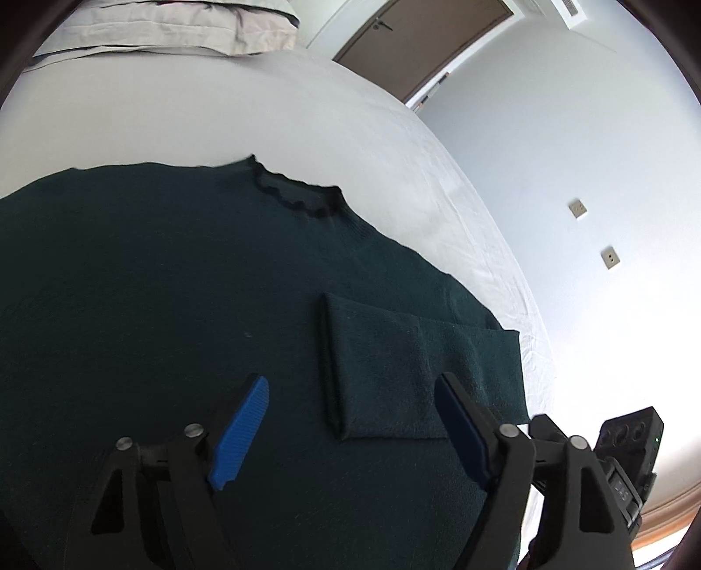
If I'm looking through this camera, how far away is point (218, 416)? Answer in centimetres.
7.7
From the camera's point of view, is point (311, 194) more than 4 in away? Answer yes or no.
yes
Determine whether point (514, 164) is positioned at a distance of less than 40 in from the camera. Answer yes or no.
no
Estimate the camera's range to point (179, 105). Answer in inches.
7.6
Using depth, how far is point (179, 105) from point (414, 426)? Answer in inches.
15.7
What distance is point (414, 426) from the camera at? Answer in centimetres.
17.8
